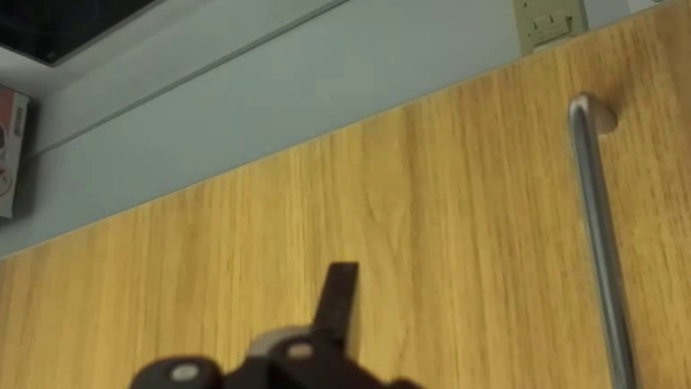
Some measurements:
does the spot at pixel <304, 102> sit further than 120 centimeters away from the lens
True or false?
False
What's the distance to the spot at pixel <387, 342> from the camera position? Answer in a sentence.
The scene depth at the spot at pixel <387, 342> is 25.3 centimeters.
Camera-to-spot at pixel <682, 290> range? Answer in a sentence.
From the viewpoint of this photo, the spot at pixel <682, 290> is 19.3 centimeters away.
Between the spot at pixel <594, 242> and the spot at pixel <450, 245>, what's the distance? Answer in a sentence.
Taking depth into account, the spot at pixel <594, 242> and the spot at pixel <450, 245> are 6.1 centimeters apart.
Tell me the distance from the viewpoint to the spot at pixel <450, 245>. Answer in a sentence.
The z-distance from the camera to the spot at pixel <450, 245> is 24.5 centimeters.
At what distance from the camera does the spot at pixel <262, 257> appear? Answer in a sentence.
The spot at pixel <262, 257> is at a depth of 30.6 centimeters.
